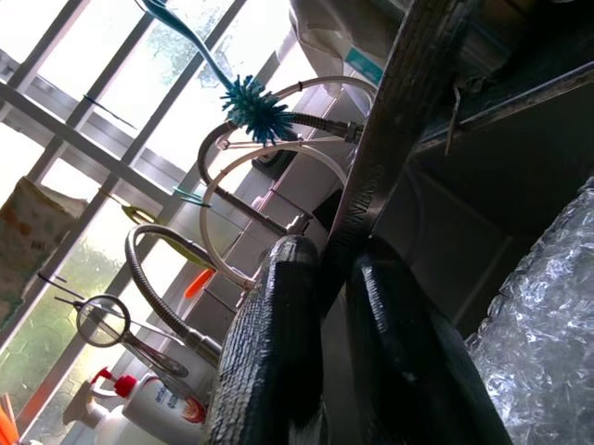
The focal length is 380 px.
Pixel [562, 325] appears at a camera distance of 12 cm.
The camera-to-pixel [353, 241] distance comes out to 9 cm.
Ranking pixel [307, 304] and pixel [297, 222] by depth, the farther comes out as pixel [297, 222].
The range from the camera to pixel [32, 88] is 62 cm.
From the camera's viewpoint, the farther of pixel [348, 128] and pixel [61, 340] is pixel [61, 340].
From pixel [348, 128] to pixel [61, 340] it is 58 cm.
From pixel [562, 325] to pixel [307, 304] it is 10 cm.
